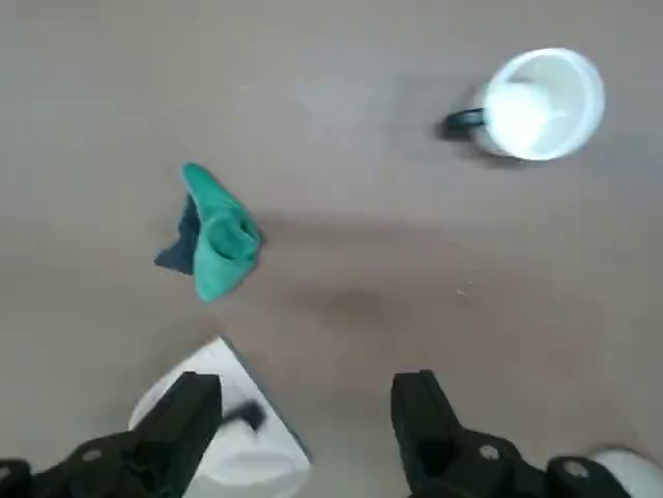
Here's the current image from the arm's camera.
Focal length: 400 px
(1) Estimate the real-world distance between pixel (122, 418) and pixel (615, 185). [cm] Roughly is fine. Leave out the unit.
Solution: 69
(2) Estimate the real-world distance between pixel (240, 198) and pixel (255, 236). [cm] Roughly is fine. Leave out the unit.
Solution: 5
(3) Estimate the real-world distance between pixel (285, 393) and pixel (58, 452). [cm] Roughly is fine. Leave out the unit.
Solution: 35
(4) depth of pixel (122, 418)
[cm] Roughly is fine. Leave out the unit.
Solution: 55
(5) Quick one: depth of pixel (255, 236)? [cm] Roughly is fine. Leave out the unit.
Solution: 46
(6) Nearer to camera: pixel (58, 452), or pixel (240, 198)?
Solution: pixel (240, 198)
